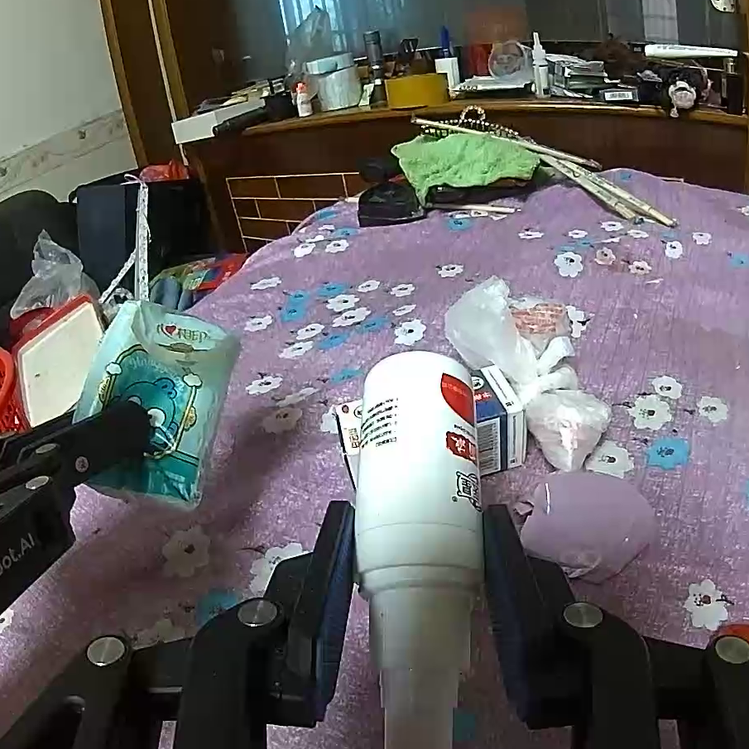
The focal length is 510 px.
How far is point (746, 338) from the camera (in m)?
0.279
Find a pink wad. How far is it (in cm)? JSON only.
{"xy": [591, 523], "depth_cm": 16.6}
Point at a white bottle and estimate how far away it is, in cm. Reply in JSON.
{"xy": [417, 468], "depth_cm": 11.0}
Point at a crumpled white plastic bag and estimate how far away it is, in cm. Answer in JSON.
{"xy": [506, 335], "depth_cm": 22.8}
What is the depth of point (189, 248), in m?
1.162
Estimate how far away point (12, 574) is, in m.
0.080
